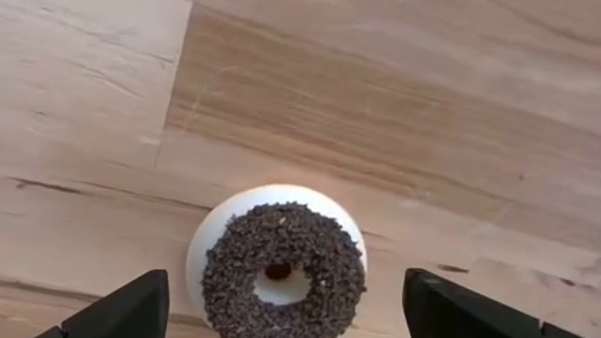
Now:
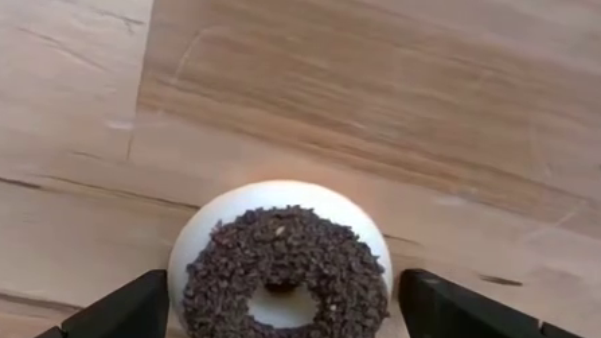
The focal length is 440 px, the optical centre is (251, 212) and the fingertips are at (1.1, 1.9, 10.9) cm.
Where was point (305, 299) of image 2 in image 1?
[300, 279]
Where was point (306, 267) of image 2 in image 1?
[302, 249]
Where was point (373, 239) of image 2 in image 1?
[352, 229]
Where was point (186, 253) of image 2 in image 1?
[205, 242]
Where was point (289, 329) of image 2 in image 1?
[286, 305]
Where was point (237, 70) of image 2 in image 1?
[246, 99]
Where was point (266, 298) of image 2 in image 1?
[267, 281]
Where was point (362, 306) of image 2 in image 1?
[345, 281]
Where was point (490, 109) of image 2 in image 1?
[437, 132]
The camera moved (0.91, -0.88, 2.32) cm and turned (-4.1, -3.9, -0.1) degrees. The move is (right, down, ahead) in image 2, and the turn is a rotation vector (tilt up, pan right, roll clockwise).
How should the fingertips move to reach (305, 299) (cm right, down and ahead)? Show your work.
In image 1: (300, 279)
Lens distortion: small
Without the rotation = (300, 279) rotated by (4.1, 3.9, 0.1) degrees = (330, 248)
Shift in y = 248 − 299 = -51 px
Pixels from centre = 248 − 212 = 36 px
Depth = (focal length × move down − pixels from centre × move ahead) ÷ shift = (440 × (-0.88) − 36 × 2.32) ÷ (-51) = (-387.2 − 83.52) ÷ (-51) = -470.72 ÷ (-51) = 9.2 cm
Right of the camera = (x − centre x) × depth ÷ focal length = (305 − 251) × 9.2 ÷ 440 = 1.1 cm
Down from the camera = (y − centre y) × depth ÷ focal length = (299 − 212) × 9.2 ÷ 440 = 1.8 cm
Offset = (right, down, depth) − fingertips = (1.1, 1.8, 9.2) − (1.1, 1.9, 10.9) = (0.0, -0.1, -1.7) cm
If I closed now, would that point be between the fingertips? yes
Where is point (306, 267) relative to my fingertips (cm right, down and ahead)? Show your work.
In image 1: (302, 249)
Lens distortion: small
Without the rotation = (302, 249) rotated by (4.1, 3.9, 0.1) degrees = (332, 218)
Shift in y = 218 − 267 = -49 px
Pixels from centre = 218 − 212 = 6 px
Depth = (focal length × move down − pixels from centre × move ahead) ÷ shift = (440 × (-0.88) − 6 × 2.32) ÷ (-49) = (-387.2 − 13.92) ÷ (-49) = -401.12 ÷ (-49) = 8.2 cm
Right of the camera = (x − centre x) × depth ÷ focal length = (306 − 251) × 8.2 ÷ 440 = 1.0 cm
Down from the camera = (y − centre y) × depth ÷ focal length = (267 − 212) × 8.2 ÷ 440 = 1.0 cm
Offset = (right, down, depth) − fingertips = (1.0, 1.0, 8.2) − (1.1, 1.9, 10.9) = (-0.1, -0.9, -2.7) cm
If I closed now, would that point be between the fingertips? maybe
